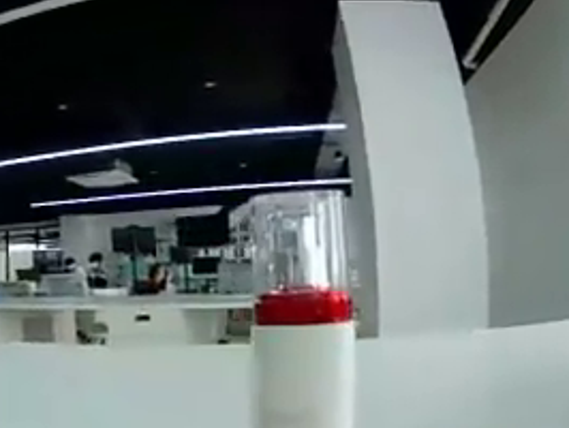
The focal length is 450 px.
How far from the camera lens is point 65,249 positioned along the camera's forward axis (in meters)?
3.72

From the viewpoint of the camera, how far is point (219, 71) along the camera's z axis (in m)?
3.52

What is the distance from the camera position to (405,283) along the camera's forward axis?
2378 mm

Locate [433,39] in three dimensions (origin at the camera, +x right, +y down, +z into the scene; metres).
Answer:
(0.986, -1.071, 2.581)

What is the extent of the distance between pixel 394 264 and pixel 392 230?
0.18m

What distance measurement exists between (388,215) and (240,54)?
1.73m

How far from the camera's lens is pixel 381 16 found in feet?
8.60

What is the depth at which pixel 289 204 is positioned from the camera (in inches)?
6.75

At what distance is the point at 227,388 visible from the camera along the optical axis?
54.3 cm

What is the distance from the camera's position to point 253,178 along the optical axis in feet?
14.56

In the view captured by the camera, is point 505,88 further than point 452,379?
Yes

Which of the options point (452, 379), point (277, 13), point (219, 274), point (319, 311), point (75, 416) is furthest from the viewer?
point (219, 274)

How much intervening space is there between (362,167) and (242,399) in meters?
2.27

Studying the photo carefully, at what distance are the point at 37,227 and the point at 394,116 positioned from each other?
3217mm

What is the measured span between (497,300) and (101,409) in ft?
9.33

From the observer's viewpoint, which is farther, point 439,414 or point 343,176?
point 343,176

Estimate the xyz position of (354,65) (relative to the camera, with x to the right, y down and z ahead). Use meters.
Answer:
(0.452, -0.877, 2.591)

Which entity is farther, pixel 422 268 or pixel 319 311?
pixel 422 268

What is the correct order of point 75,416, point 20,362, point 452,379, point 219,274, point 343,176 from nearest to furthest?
point 75,416
point 452,379
point 20,362
point 219,274
point 343,176

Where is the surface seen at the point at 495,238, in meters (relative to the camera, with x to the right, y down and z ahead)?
(1.429, 0.128, 2.782)

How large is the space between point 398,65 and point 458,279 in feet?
4.12

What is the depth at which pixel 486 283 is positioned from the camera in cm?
235.5

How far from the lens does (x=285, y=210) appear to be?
0.17 metres
